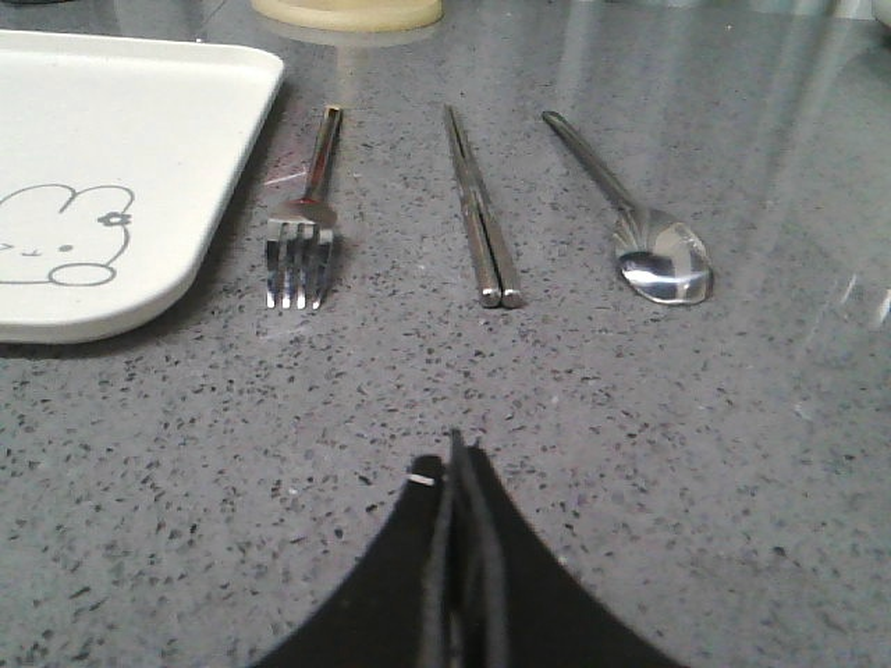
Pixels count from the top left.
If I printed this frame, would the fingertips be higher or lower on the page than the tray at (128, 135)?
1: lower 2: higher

1

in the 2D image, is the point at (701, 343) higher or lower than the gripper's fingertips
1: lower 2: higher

2

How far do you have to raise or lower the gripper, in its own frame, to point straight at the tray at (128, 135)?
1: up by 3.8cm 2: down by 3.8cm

1

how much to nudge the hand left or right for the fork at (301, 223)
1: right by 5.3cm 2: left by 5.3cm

2

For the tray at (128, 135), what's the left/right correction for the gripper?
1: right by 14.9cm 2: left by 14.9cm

2

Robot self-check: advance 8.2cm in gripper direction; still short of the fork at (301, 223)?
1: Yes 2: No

1

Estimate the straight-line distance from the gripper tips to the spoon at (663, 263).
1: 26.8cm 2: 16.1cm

2

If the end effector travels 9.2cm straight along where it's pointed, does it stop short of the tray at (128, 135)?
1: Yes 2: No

1

